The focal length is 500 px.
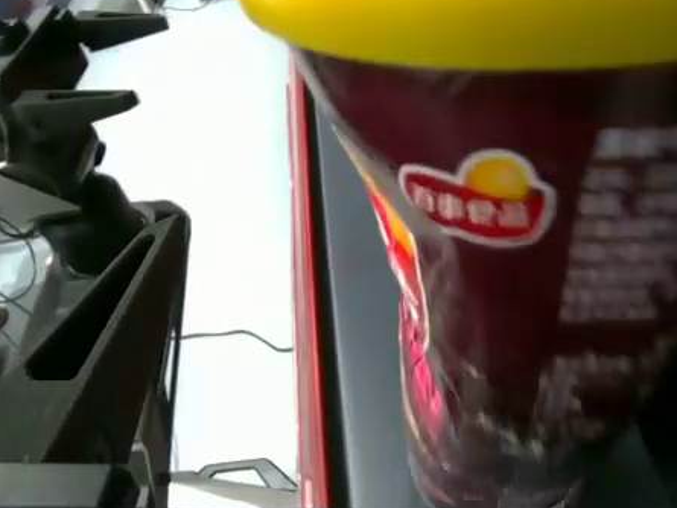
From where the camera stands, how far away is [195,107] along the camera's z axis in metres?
2.166

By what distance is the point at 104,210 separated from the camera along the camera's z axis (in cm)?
44.6

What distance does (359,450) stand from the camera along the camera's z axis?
20.9 cm

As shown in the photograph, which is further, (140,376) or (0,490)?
(140,376)

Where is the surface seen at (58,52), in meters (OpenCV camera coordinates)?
(-0.205, -0.147, 0.359)

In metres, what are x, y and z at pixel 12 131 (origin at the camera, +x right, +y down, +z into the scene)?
(-0.216, -0.081, 0.325)

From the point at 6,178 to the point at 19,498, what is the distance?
1.292 ft

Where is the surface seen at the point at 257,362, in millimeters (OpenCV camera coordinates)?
(-217, 292, 1338)

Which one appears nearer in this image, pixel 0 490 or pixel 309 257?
pixel 0 490

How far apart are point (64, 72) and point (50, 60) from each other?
1.5cm

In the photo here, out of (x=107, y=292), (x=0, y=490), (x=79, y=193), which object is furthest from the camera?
(x=79, y=193)

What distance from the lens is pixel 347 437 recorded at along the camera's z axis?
213 mm

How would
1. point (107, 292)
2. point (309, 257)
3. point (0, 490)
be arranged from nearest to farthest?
point (0, 490), point (107, 292), point (309, 257)

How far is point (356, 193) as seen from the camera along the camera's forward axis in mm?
298

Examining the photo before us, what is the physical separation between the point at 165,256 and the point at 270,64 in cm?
224.1

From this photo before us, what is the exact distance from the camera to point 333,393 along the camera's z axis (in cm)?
22.9

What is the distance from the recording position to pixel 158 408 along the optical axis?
0.418 m

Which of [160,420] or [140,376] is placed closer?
[140,376]

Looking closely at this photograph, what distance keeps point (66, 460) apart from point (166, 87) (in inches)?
100.15

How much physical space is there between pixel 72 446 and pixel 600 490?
0.191 metres

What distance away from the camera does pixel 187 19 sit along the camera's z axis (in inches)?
106.78

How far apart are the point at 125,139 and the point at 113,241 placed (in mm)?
1938

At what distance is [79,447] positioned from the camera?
75 mm
